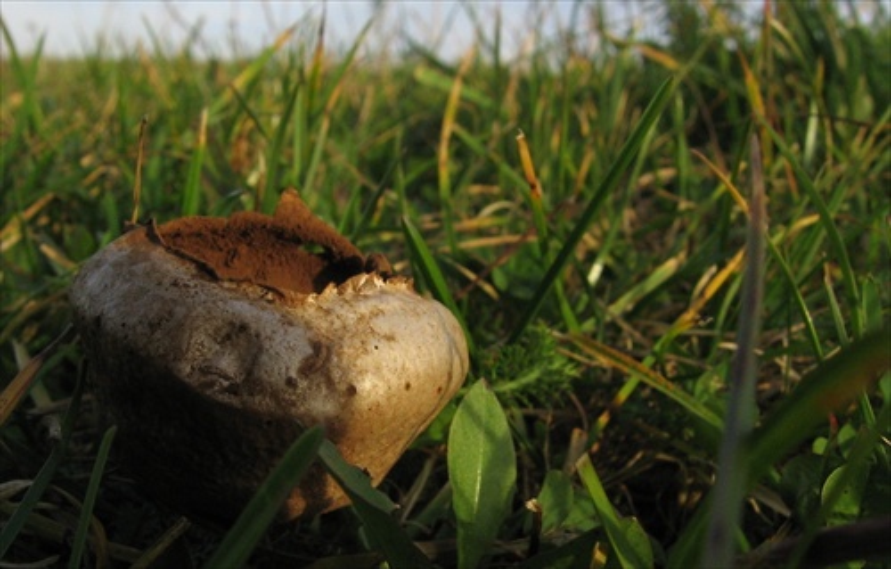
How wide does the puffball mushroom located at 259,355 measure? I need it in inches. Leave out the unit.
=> 2.3
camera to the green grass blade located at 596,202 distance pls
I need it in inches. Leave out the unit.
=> 10.8
